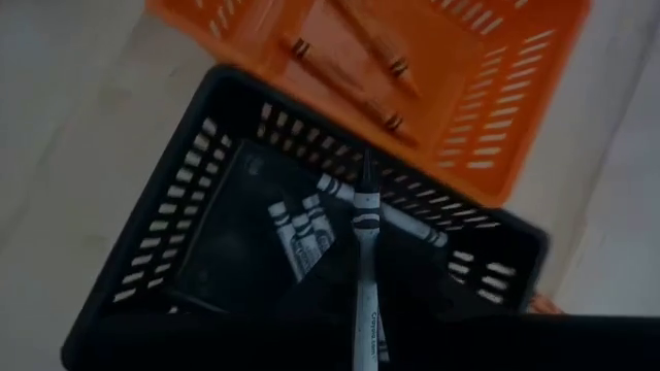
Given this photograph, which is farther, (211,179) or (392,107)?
(392,107)

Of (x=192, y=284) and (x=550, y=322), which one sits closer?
(x=550, y=322)

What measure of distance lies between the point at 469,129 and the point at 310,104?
9.3 centimetres

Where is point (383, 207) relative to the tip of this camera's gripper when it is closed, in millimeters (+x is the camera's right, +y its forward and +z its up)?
(15, 64, 8)

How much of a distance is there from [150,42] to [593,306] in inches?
11.69

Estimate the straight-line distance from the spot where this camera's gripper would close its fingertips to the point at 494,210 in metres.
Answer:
0.062

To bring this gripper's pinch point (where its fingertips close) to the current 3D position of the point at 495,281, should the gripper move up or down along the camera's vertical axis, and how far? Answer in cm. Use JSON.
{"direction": "down", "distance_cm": 2.5}

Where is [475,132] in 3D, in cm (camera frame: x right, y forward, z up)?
(7.0, 16.4, 2.7)

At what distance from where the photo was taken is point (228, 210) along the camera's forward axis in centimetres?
16.0

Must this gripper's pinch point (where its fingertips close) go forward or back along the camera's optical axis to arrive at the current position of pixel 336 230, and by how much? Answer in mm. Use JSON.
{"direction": "forward", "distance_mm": 57}

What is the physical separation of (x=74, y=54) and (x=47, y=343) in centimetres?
12.8

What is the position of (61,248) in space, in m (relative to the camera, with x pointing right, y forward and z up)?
(-0.120, 0.147, -0.027)

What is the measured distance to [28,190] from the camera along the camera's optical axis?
5.67 inches

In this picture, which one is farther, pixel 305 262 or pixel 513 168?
pixel 305 262

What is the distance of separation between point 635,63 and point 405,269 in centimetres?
25.7

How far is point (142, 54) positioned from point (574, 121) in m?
0.249

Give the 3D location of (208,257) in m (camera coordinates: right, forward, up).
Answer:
(-0.058, 0.157, -0.033)

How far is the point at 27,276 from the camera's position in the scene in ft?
0.472

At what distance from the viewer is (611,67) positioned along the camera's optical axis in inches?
8.57

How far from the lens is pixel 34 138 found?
145 mm

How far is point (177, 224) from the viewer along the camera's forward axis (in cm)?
13.9

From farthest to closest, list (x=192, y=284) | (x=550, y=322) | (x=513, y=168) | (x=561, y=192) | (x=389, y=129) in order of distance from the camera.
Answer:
(x=561, y=192)
(x=389, y=129)
(x=192, y=284)
(x=513, y=168)
(x=550, y=322)

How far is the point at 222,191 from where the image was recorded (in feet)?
0.523

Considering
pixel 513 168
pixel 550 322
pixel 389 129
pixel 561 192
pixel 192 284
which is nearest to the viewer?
pixel 550 322

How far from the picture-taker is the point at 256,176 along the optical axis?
16.3cm

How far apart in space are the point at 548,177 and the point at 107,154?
242 millimetres

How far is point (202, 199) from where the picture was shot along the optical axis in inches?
6.01
